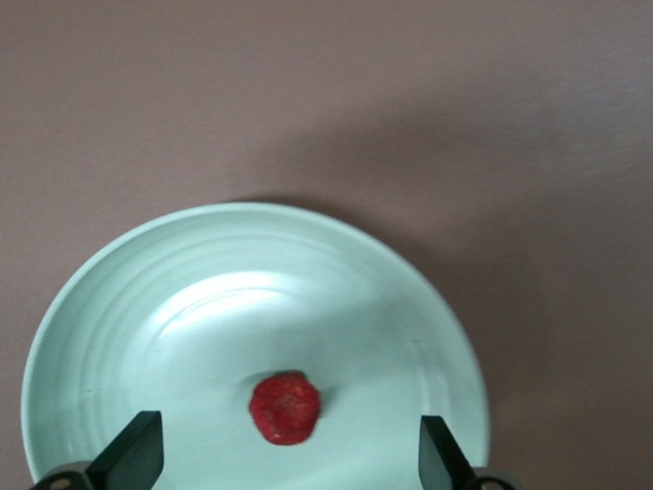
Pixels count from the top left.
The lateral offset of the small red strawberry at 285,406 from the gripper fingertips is 0.4 cm to the left.
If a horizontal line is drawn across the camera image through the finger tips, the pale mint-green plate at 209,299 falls above it.
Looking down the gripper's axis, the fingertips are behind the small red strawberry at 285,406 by 1.6 cm.
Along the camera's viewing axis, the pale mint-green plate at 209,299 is 19.6 cm out.
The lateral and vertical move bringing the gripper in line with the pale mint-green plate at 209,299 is 3.9 cm to the left and 4.9 cm up.
